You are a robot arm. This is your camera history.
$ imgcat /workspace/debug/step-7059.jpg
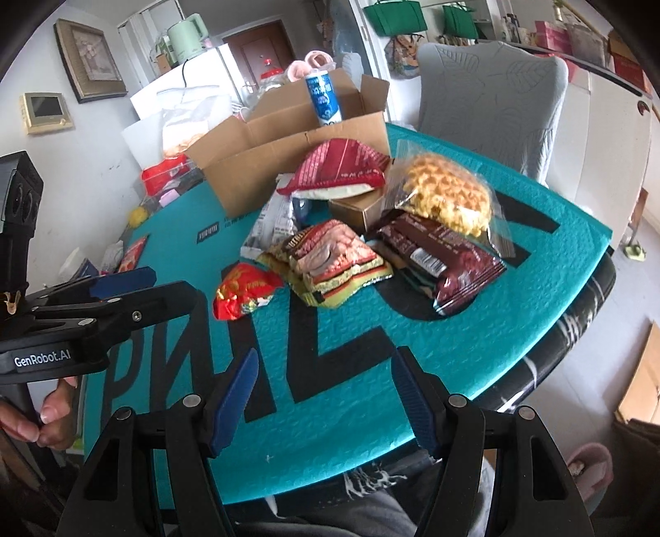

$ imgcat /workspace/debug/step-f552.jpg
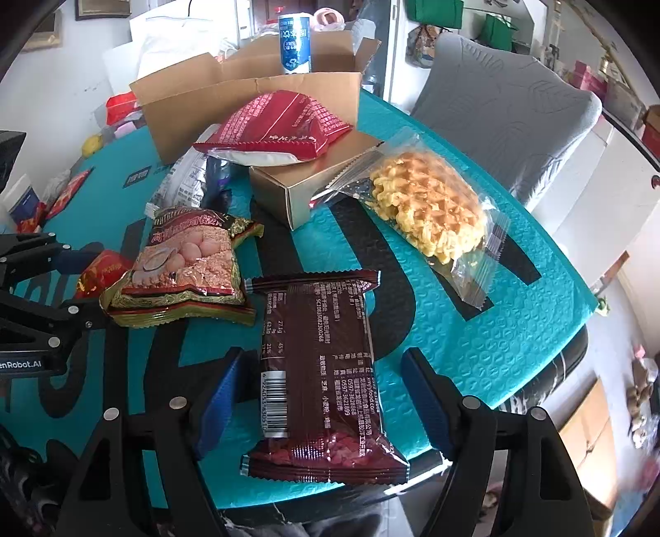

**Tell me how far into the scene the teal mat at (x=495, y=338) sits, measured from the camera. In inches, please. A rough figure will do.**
5

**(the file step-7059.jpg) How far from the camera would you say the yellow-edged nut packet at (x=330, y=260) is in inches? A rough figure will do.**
6

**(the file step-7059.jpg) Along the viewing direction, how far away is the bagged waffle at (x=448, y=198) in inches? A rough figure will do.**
7

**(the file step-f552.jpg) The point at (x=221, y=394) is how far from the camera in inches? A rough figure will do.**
3

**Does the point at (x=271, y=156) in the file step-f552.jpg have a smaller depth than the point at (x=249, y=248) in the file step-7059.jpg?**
Yes

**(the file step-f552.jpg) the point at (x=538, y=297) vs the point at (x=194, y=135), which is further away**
point at (x=194, y=135)

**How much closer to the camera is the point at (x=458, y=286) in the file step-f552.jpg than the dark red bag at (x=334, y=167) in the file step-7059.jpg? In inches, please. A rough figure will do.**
3

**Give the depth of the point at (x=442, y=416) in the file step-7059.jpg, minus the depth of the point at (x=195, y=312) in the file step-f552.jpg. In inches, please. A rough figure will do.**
-2

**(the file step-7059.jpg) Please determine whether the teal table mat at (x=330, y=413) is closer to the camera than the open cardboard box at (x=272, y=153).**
Yes

